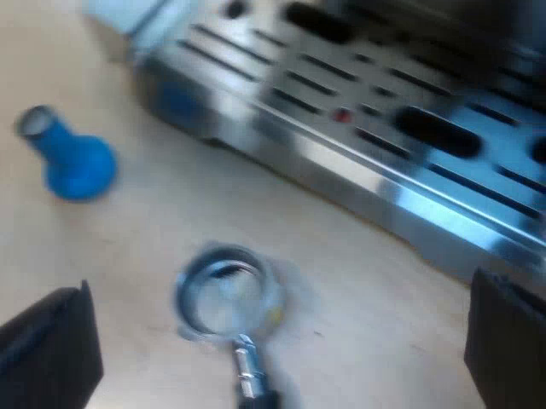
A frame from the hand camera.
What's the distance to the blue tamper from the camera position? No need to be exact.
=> ~14 inches
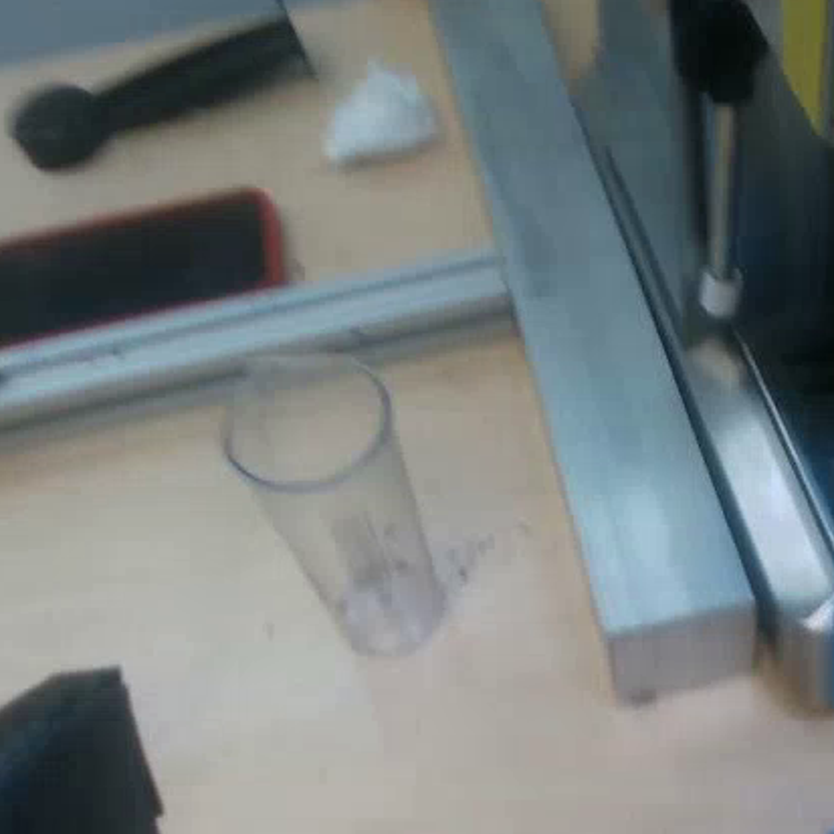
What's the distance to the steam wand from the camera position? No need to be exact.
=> ~15 inches
